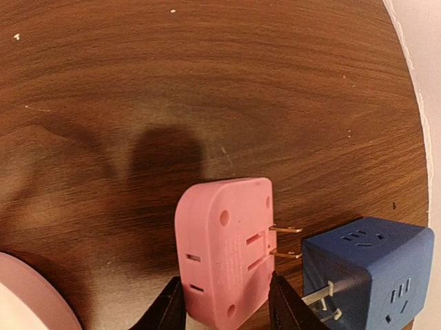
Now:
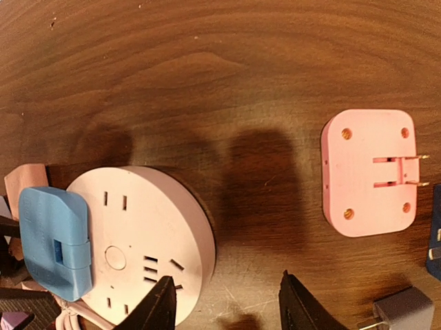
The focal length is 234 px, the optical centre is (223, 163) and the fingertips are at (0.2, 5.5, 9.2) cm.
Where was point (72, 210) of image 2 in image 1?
out of view
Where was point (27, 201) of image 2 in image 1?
out of view
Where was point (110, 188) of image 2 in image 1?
out of view
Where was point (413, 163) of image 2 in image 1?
[272, 232]
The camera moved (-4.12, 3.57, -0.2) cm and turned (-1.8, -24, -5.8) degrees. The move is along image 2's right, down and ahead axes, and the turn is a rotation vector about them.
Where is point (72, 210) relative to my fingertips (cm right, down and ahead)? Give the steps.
Match in image 1: out of view, so can't triangulate
Estimated depth ≈ 10.1 cm
Right of the camera ≈ -7.7 cm
Down from the camera ≈ 2.4 cm
Offset = (right, down, depth) − fingertips = (-7.7, 2.4, 10.1) − (0.2, 5.5, 9.2) = (-7.9, -3.1, 0.9) cm
Between the fingers? no
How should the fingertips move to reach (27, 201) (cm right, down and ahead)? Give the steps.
Match in image 1: out of view, so can't triangulate
Estimated depth ≈ 10.5 cm
Right of the camera ≈ -11.9 cm
Down from the camera ≈ 2.3 cm
Offset = (right, down, depth) − fingertips = (-11.9, 2.3, 10.5) − (0.2, 5.5, 9.2) = (-12.1, -3.2, 1.3) cm
Between the fingers? no
